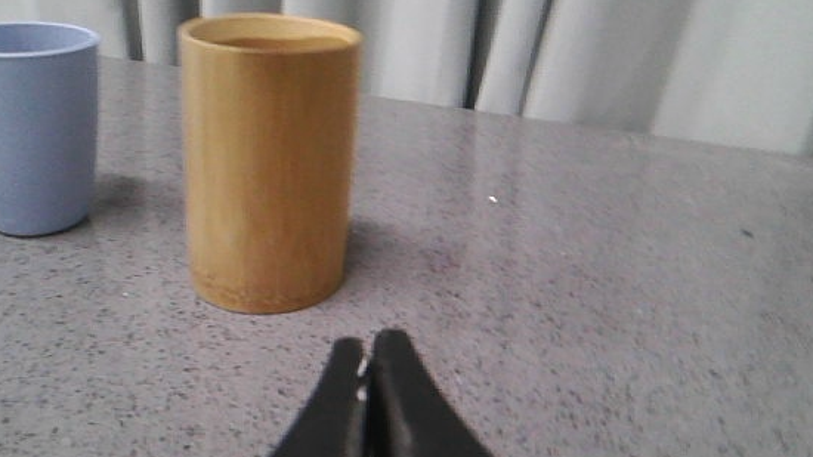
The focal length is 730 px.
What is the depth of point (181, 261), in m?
0.39
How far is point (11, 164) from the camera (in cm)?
37.5
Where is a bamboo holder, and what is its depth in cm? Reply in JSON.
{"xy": [271, 80], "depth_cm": 29.9}
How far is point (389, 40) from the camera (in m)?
0.70
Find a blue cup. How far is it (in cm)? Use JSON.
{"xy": [21, 89], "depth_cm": 35.5}
